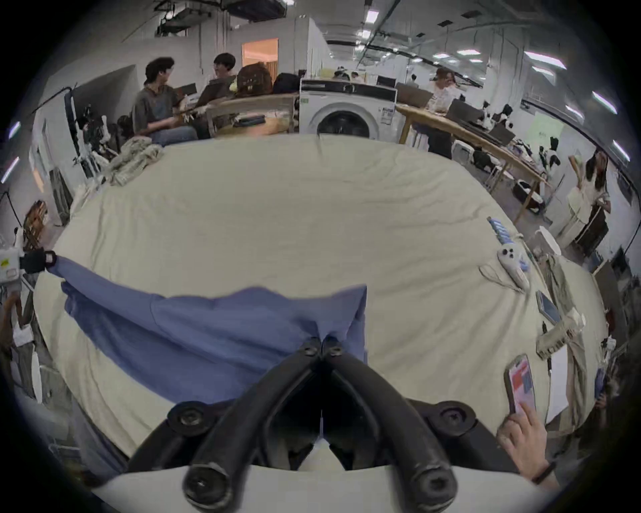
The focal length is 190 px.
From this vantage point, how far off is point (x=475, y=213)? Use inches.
16.7 in
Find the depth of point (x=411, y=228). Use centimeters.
35.3 cm
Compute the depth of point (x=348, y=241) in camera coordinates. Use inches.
12.6 in
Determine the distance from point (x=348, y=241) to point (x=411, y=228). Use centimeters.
14.3 cm
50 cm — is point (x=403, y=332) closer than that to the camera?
yes
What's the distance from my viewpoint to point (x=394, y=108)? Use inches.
34.2 in
